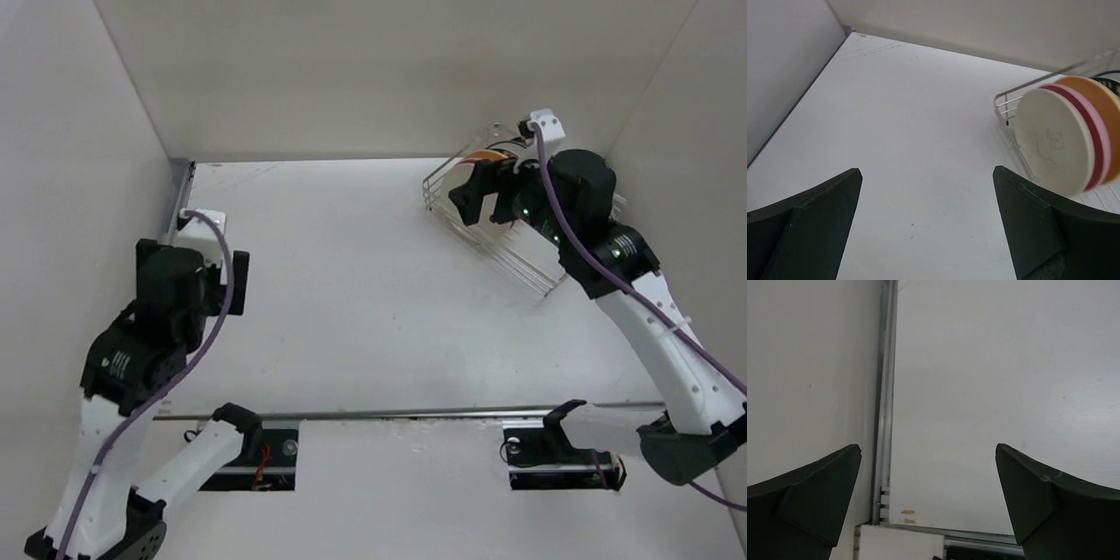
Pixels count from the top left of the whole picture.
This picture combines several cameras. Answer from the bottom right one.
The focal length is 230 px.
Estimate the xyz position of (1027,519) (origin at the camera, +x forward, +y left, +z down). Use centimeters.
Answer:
(9.9, -4.0, 4.2)

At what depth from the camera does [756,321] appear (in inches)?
13.08

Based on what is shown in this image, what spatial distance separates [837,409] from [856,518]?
0.838ft

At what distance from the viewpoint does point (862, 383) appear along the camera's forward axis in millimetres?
566

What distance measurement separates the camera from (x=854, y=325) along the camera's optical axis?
21.53 inches

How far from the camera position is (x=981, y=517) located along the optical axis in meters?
0.43

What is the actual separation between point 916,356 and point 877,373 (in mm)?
146

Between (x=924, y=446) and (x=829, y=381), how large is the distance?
0.24 meters

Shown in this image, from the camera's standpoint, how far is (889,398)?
0.56 meters

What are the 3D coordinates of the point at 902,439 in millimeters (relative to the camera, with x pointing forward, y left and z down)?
(513, 74, 38)

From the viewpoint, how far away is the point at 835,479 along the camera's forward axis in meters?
0.12

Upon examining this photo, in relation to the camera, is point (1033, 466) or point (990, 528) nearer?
point (1033, 466)

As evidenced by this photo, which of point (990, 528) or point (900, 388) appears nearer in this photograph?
point (990, 528)

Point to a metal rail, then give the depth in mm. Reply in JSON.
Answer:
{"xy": [884, 397], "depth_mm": 581}

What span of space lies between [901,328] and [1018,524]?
0.55 meters

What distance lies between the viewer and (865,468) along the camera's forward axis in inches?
22.39

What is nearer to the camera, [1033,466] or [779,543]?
[779,543]

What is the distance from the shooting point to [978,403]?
0.47 meters
